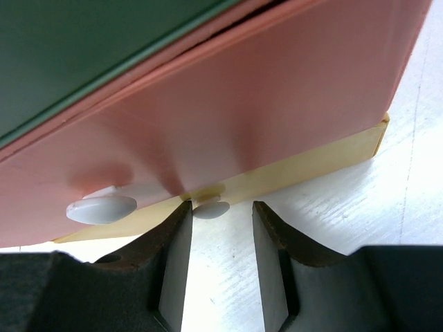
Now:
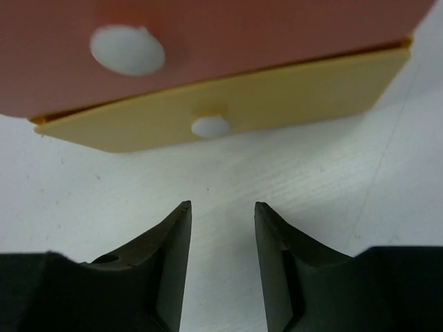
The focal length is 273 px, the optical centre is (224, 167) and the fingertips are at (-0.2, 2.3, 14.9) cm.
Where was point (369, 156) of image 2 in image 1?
[393, 187]
